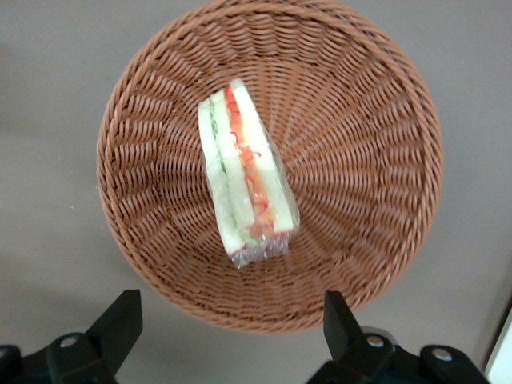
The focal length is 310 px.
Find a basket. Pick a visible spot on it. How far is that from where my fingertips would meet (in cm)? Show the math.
Where the fingertips would meet: at (235, 295), depth: about 16.3 cm
Basket: at (352, 160), depth: about 29.4 cm
Ahead = object depth - fingertip depth = 29.4 - 16.3 = 13.1 cm
Right of the fingertips: about 10.1 cm
Down from the fingertips: about -8.6 cm
Straight-line distance = sqrt(ahead^2 + right^2 + down^2) = sqrt(13.1^2 + 10.1^2 + (-8.6)^2) = 18.6 cm
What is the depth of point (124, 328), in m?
0.129
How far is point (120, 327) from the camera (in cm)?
12.6
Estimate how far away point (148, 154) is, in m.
0.296
